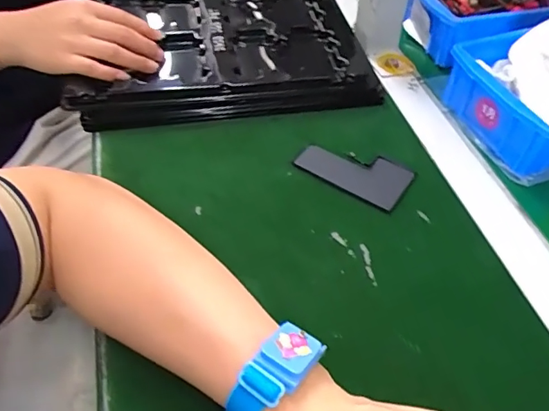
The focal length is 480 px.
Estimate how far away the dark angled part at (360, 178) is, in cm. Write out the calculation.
Opposite edges: (306, 147), (402, 196)
True span ≈ 9.5 cm
Span in the image = √((402 - 306)² + (196 - 147)²) = 108 px
Depth = focal length · true span / span in the image = 480 · 9.5 / 108 = 42.2 cm
